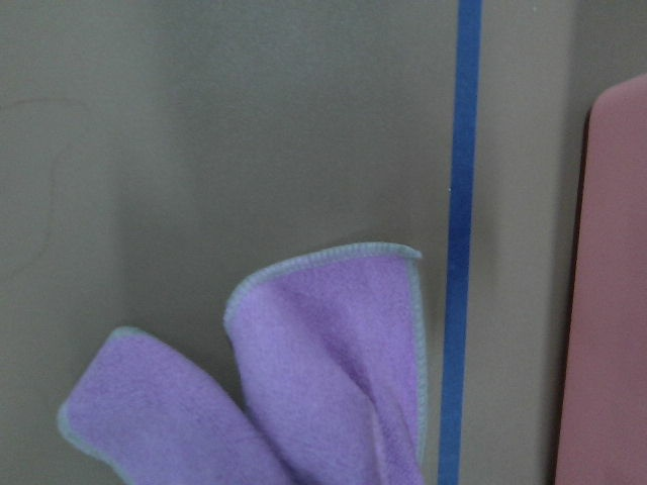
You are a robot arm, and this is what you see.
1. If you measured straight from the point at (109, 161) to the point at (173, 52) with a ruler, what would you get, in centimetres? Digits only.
5.0
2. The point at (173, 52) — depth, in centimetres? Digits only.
18.4
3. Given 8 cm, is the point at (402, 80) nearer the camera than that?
no
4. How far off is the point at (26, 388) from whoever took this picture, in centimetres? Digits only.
19.7
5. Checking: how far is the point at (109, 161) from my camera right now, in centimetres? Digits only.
18.7
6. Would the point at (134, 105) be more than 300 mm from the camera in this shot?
no
